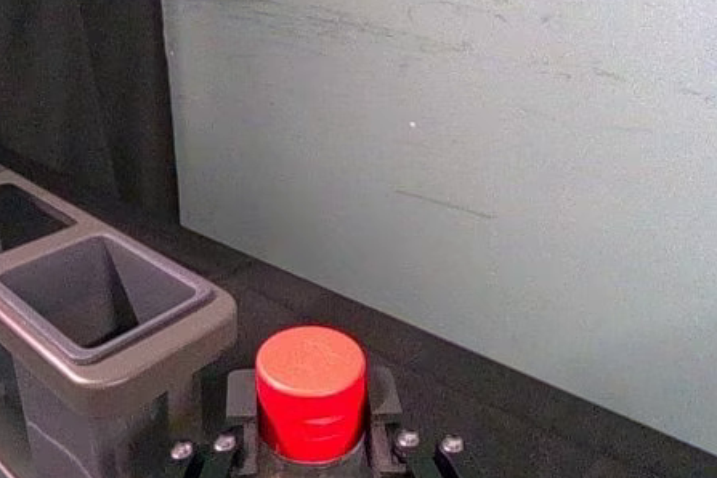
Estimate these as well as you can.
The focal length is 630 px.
Do you know how wide the red cap is? (Unit: cm) Answer in a sentence. The true width of the red cap is 2.4cm.
How much distance separates the camera from the red cap? (Unit: cm) Answer in a sentence. The distance between the lens and the red cap is 13.2cm.
